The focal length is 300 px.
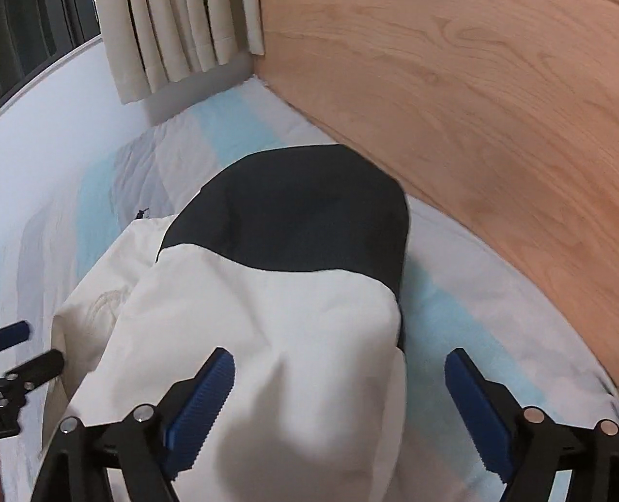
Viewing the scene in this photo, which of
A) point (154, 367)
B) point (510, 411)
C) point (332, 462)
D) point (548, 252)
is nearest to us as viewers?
point (510, 411)

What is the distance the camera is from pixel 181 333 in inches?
5.41

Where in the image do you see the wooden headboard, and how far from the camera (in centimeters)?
(504,128), 27.6 centimeters

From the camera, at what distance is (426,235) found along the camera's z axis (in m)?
0.424

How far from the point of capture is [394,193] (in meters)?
0.197

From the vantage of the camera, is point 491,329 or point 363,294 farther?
point 491,329

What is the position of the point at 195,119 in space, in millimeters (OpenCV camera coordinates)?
(-335, -383, 756)

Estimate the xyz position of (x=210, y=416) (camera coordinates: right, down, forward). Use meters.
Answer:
(-0.034, 0.053, 0.083)

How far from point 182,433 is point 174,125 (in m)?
0.892

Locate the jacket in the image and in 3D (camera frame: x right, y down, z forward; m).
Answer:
[257, 346], at (-0.025, 0.045, 0.135)

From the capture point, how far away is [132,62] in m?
0.565

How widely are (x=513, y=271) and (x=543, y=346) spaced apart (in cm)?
11.7

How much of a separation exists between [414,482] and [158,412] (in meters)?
0.278

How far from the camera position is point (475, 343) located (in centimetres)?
29.4

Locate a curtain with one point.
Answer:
(180, 22)

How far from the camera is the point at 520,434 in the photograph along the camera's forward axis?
0.170 ft

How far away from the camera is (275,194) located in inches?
7.59

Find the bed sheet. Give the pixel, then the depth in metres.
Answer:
(456,307), 0.333 metres

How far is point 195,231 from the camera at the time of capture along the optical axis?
17.8 centimetres

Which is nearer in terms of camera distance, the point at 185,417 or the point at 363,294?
the point at 185,417

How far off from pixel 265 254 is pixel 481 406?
0.135m
